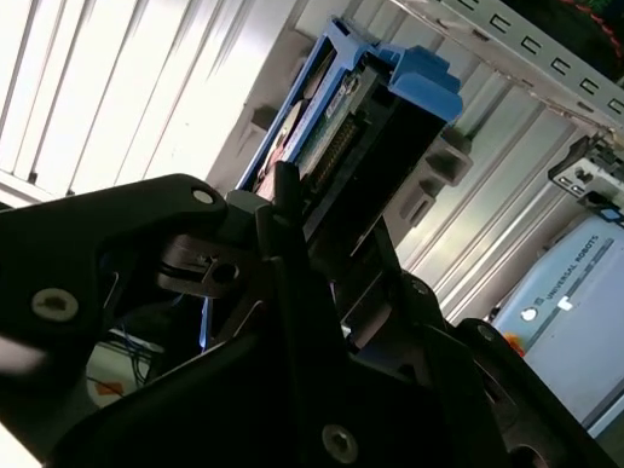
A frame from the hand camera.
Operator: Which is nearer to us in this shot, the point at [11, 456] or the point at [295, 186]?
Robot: point at [11, 456]
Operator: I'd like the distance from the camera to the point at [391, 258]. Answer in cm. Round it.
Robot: 14
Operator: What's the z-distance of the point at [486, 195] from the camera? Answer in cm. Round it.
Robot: 50
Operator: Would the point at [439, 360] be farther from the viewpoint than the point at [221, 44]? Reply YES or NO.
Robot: NO
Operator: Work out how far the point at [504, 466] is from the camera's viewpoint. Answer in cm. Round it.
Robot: 8
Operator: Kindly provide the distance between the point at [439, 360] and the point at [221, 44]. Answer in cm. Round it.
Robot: 40
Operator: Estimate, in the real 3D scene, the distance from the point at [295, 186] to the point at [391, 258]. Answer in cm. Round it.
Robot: 3
